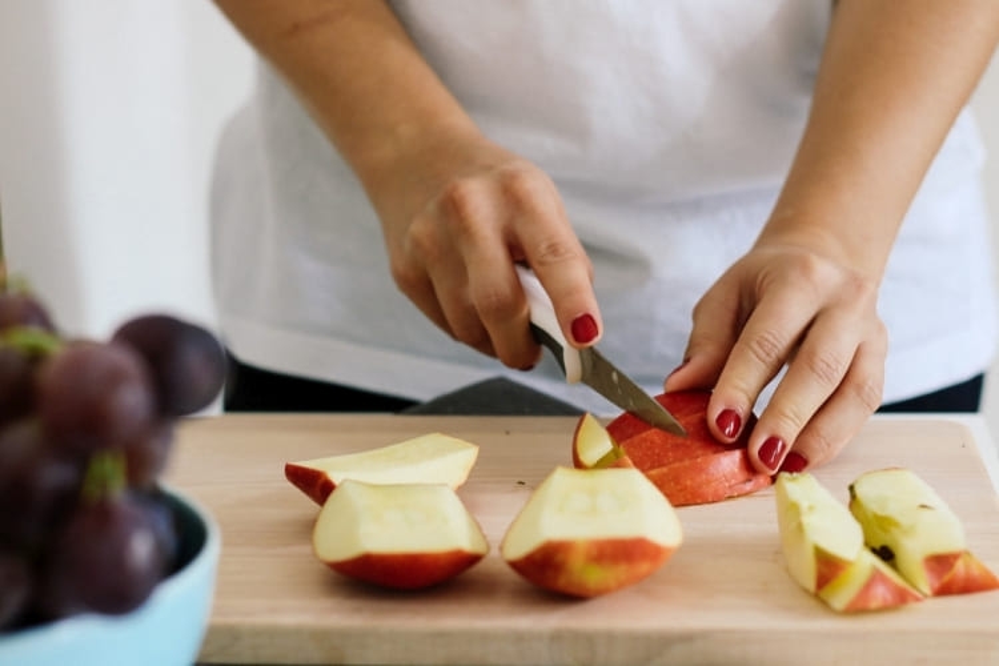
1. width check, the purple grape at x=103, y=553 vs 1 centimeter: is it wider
yes
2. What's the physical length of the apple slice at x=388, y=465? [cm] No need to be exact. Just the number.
7
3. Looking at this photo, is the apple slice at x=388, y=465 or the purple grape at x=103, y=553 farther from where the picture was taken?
apple slice
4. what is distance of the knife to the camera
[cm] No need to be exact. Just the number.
64
